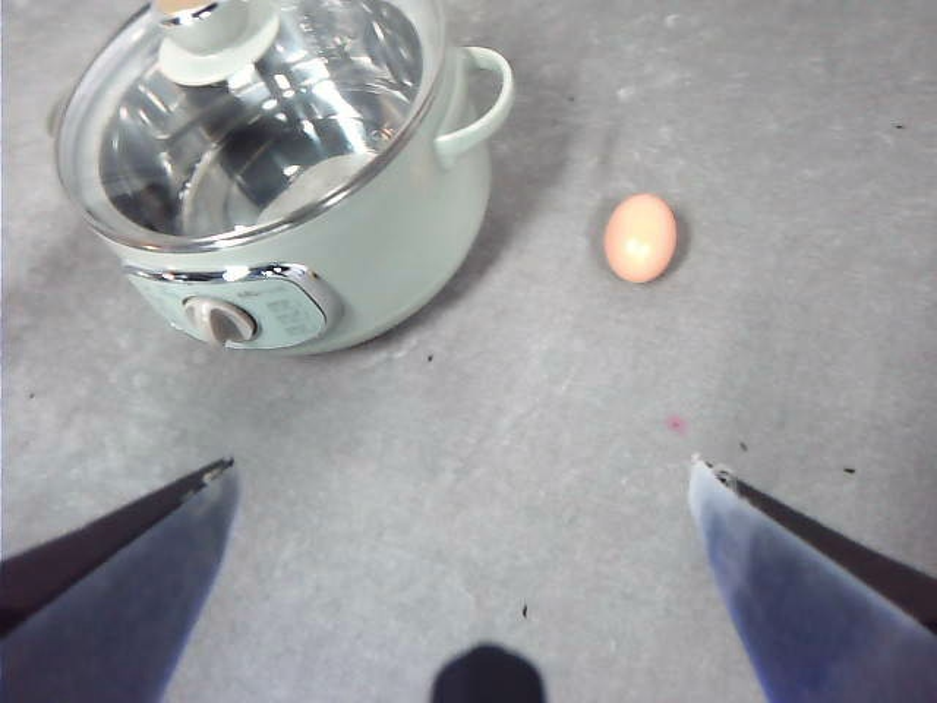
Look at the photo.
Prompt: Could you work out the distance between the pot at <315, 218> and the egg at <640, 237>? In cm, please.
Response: around 19.1 centimeters

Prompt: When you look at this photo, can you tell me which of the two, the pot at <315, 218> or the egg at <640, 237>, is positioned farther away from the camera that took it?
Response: the egg

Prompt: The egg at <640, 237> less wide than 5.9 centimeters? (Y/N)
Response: Y

